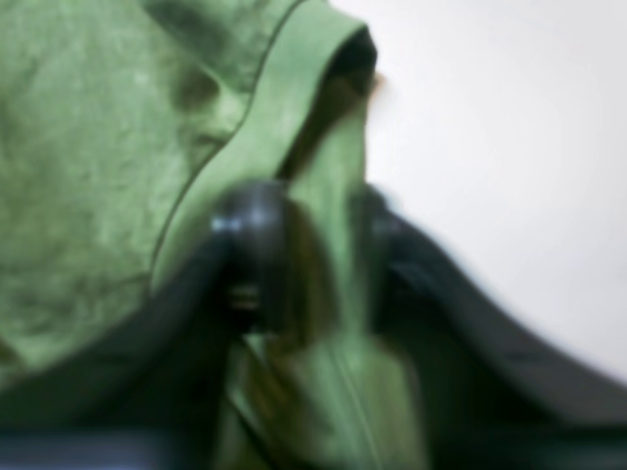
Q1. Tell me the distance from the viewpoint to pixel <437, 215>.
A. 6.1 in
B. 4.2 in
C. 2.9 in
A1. B

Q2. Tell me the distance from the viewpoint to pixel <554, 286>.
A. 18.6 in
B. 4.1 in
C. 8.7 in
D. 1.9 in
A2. B

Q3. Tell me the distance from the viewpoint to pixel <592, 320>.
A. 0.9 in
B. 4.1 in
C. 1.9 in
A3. B

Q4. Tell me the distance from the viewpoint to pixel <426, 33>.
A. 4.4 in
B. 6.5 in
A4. A

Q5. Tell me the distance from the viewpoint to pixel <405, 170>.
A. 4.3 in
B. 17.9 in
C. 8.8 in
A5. A

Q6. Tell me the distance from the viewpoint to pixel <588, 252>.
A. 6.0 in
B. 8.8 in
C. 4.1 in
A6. C

